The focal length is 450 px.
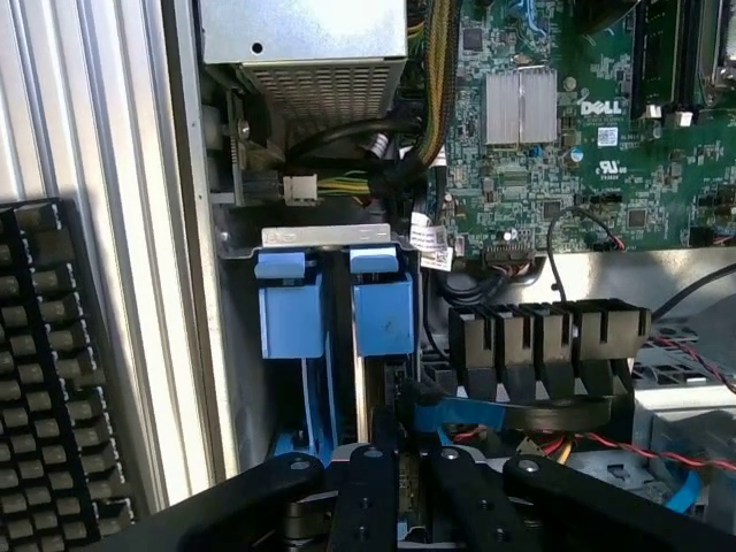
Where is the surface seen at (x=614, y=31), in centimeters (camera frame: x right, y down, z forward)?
(15.5, -15.6, 28.0)

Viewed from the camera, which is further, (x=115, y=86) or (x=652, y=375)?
(x=115, y=86)

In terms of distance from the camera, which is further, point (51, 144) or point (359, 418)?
point (51, 144)

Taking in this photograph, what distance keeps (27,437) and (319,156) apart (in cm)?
26.9

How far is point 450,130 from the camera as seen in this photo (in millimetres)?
287

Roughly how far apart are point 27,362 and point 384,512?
0.31 m

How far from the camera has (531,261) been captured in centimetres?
30.2

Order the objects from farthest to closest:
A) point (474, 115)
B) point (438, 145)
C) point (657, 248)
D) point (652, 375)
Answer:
point (657, 248)
point (474, 115)
point (652, 375)
point (438, 145)

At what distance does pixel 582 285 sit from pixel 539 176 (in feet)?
0.28

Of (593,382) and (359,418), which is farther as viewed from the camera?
(593,382)

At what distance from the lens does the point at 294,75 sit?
0.495 ft

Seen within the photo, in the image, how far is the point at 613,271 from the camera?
319 millimetres

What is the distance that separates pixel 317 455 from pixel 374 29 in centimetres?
17.1

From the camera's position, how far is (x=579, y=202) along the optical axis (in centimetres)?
29.7

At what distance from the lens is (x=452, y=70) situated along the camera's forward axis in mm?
205

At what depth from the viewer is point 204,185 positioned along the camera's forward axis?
0.14m

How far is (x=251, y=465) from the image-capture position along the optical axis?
0.20 m

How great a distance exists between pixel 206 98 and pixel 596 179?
0.25 metres

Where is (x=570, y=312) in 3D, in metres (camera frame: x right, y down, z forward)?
(0.111, 0.017, 0.246)

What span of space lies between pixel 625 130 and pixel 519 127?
0.07 metres

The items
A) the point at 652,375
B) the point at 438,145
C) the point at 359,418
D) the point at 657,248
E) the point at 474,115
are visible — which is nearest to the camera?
the point at 359,418

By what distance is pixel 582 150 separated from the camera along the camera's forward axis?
292mm

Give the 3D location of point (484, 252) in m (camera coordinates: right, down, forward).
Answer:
(0.078, -0.019, 0.300)
